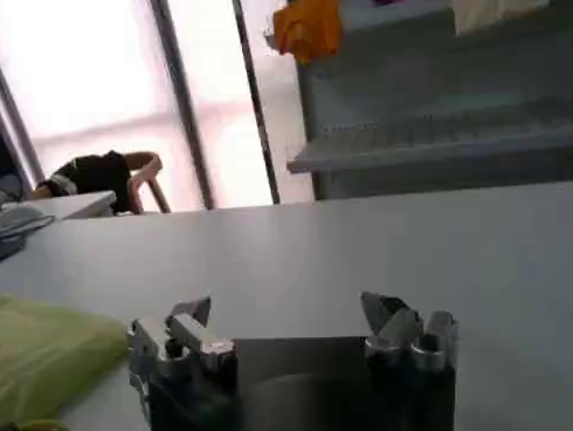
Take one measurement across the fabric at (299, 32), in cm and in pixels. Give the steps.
True span ≈ 18.4 cm
Edges: (274, 35), (342, 27)
Apparent span = √((342 − 274)² + (35 − 27)²) = 68 px
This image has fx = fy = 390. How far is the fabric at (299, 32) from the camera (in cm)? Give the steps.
Distance from the camera = focal length × true span / apparent span = 390 × 18.4 / 68 = 105.5 cm
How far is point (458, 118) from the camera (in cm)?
123.5
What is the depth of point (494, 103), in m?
1.27
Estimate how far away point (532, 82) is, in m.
1.21
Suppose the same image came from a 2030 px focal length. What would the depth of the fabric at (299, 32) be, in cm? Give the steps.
Distance from the camera = focal length × true span / apparent span = 2030 × 18.4 / 68 = 549.3 cm
